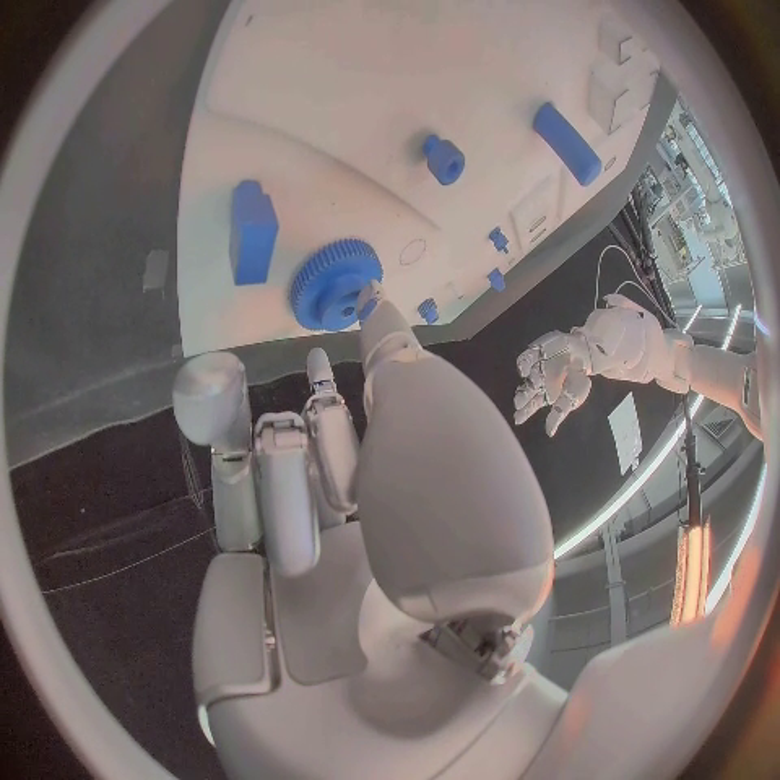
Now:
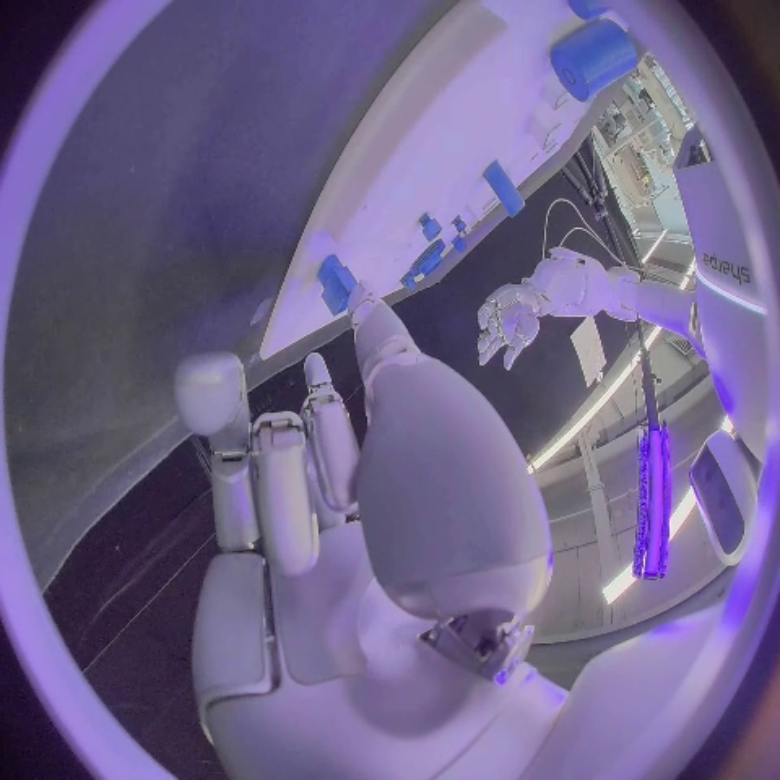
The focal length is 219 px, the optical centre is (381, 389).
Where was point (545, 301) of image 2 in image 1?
[600, 354]
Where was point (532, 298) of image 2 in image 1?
[583, 350]
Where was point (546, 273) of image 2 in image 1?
[602, 322]
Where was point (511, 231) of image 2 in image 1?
[553, 294]
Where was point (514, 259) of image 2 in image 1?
[555, 324]
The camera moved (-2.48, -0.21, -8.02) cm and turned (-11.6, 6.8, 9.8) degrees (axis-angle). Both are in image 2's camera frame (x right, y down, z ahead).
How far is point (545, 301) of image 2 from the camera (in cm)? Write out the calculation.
Same point in image 1: (600, 354)
Lens distortion: too large to triangulate
Depth: about 30.7 cm
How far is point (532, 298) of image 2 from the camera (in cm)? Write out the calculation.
Same point in image 1: (583, 350)
Lens distortion: too large to triangulate
Depth: about 31.9 cm
